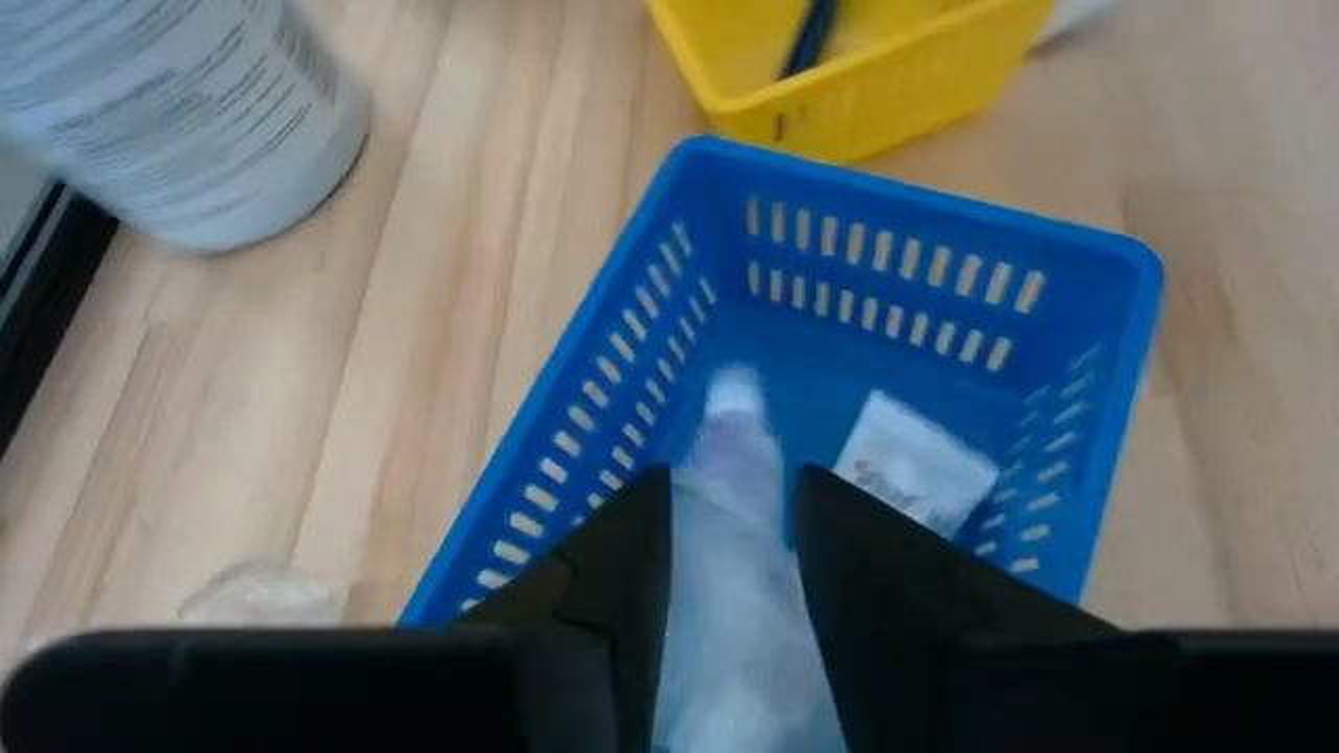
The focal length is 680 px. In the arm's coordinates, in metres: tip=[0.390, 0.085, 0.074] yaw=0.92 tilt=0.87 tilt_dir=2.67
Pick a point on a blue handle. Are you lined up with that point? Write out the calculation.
Blue handle: pixel (806, 32)
Where the gripper would land if lowered vertically: (768, 576)
Offset right in the picture ≈ 0.027 m
Offset up in the picture ≈ 0.190 m
Picture right, in the arm's axes = (cos(yaw), sin(yaw)) = (cos(0.92), sin(0.92)) = (0.606, 0.796)
Picture up, in the arm's axes = (-sin(yaw), cos(yaw)) = (-0.796, 0.606)
Move = offset right × picture right + offset up × picture up = 0.027 × (0.606, 0.796) + 0.190 × (-0.796, 0.606) = (-0.135, 0.137) m
New position = tip + move = (0.390, 0.085) + (-0.135, 0.137) = (0.255, 0.222) m
Distance to move = √((-0.135)² + 0.137²) = 0.192 m
Lined up (within 0.02 m)? 0.192 ≥ 0.02, so no
